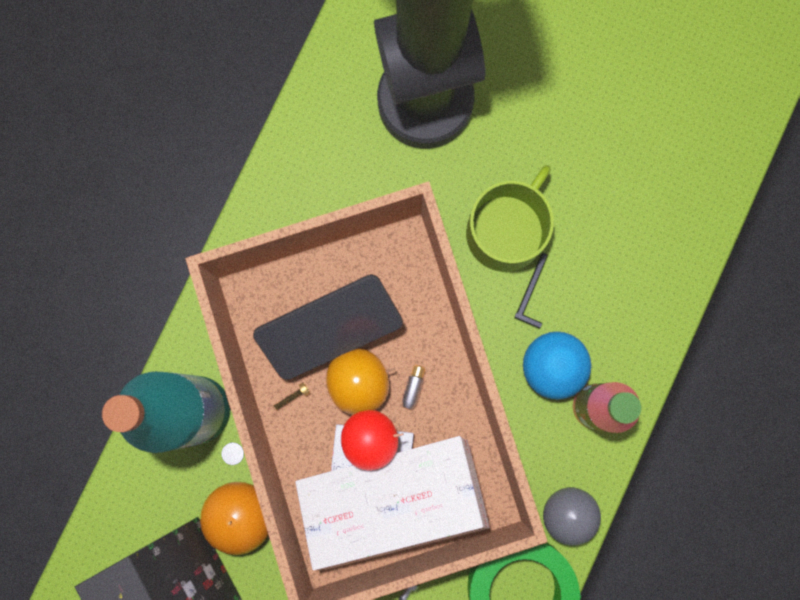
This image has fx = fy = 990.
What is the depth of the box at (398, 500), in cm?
103.4
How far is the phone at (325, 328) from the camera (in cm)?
107.7
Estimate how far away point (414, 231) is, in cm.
112.6
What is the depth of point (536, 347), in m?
1.057
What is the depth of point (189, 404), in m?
0.916
